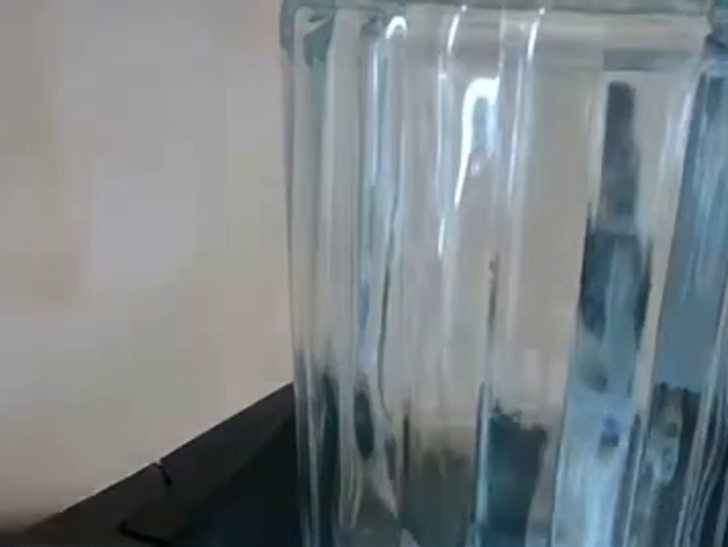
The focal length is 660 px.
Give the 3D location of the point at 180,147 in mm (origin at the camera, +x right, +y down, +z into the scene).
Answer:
(-37, -26, 144)

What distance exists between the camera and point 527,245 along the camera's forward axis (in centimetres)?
7.0

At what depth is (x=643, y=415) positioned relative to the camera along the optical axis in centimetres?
7.3

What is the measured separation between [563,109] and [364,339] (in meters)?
0.034

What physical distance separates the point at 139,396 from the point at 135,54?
0.103 meters

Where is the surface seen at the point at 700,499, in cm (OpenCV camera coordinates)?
(4.3, 2.9, 7.8)

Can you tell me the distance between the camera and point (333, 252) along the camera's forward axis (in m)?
0.081

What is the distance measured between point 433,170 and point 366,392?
0.092 feet

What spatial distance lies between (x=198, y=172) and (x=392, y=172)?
0.278ft

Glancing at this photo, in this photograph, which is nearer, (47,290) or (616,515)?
(616,515)

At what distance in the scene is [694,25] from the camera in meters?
0.062

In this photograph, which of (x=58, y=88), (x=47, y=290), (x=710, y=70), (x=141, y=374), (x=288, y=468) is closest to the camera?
(x=710, y=70)

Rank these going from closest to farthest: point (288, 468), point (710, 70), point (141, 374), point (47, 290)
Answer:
point (710, 70), point (288, 468), point (47, 290), point (141, 374)

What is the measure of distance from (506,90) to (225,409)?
163mm

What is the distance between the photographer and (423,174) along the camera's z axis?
72mm

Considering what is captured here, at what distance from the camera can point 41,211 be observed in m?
0.151

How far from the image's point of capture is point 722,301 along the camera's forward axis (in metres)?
0.071

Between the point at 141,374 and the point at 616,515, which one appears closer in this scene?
the point at 616,515

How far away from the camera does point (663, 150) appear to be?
0.213ft

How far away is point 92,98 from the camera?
0.442ft

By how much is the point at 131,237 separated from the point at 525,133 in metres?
0.114

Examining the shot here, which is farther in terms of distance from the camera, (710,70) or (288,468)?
(288,468)

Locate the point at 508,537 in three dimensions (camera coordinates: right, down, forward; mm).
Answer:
(18, 32, 78)
